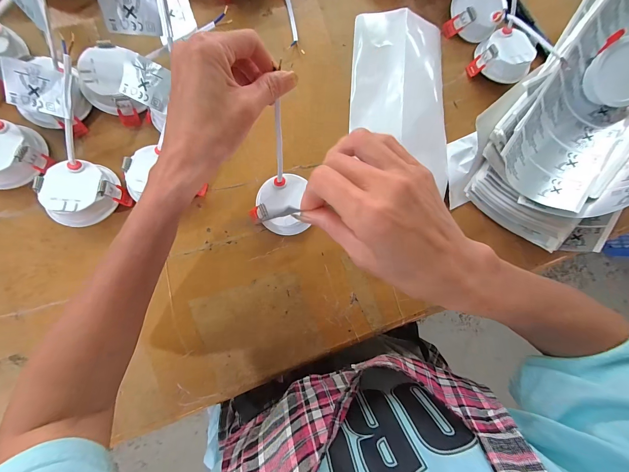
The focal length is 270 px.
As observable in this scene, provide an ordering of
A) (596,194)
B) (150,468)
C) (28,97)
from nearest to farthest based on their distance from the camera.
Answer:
(28,97)
(596,194)
(150,468)

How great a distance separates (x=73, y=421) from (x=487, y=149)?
48.6cm

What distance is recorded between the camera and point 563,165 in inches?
13.04

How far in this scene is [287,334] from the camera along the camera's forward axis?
0.325 meters

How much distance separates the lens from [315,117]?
0.345 metres

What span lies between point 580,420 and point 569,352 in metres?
0.064

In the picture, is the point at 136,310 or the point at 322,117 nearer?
the point at 136,310

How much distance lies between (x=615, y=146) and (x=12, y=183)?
676 mm

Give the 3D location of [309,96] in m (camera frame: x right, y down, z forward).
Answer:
(-0.006, -0.175, 0.343)

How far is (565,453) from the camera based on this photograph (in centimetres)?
18.1

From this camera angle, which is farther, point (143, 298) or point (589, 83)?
point (589, 83)

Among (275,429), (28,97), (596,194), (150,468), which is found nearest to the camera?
(275,429)

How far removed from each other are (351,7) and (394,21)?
0.060 m

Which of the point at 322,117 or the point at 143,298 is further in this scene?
the point at 322,117

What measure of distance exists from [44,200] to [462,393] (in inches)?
16.75

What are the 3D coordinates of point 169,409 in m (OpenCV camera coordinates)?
(-0.163, 0.194, 0.308)

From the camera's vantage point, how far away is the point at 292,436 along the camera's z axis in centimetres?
21.0

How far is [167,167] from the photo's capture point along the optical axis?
0.187 meters

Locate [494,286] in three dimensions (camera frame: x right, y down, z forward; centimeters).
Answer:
(11.9, 3.3, 18.1)

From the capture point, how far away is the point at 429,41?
1.160 feet

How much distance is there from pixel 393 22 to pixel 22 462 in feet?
1.708

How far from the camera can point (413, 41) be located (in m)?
0.340

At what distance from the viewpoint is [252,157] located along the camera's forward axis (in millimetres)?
329
